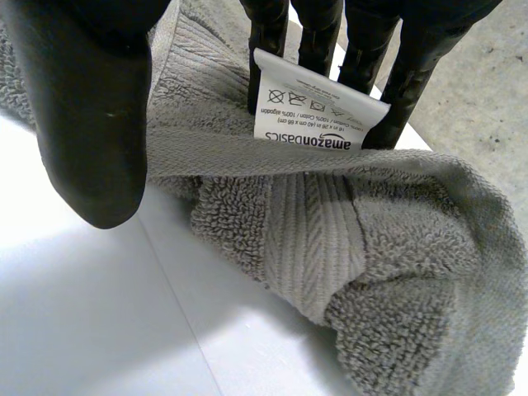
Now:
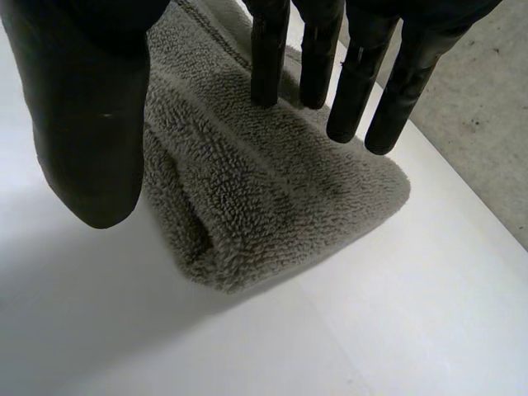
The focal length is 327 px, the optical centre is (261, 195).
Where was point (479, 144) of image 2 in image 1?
[499, 165]
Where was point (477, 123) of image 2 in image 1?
[496, 140]
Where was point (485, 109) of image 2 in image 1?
[506, 124]
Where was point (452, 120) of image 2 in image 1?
[467, 137]
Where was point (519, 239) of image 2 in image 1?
out of view
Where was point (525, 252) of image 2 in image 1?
out of view
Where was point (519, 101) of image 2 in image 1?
out of view
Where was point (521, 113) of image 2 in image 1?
out of view
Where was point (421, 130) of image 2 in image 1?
[431, 148]
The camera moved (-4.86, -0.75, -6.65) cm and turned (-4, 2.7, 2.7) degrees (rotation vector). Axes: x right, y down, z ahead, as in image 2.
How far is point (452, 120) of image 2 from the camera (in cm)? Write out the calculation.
Same point in image 1: (467, 137)
Lens distortion: small
Without the rotation = (467, 137) rotated by (4, -2.7, -2.7) degrees = (446, 106)
Shift in y = 106 − 120 = -14 px
Pixels from centre = 106 − 195 = -89 px
Depth = (focal length × move down − pixels from centre × move ahead) / shift = (327 × (-0.75) − (-89) × (-6.65)) / (-14) = (-245.25 − 591.85) / (-14) = -837.1 / (-14) = 59.8 cm
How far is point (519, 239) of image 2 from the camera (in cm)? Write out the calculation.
Same point in image 1: out of view, so can't triangulate
Depth ≈ 56.6 cm
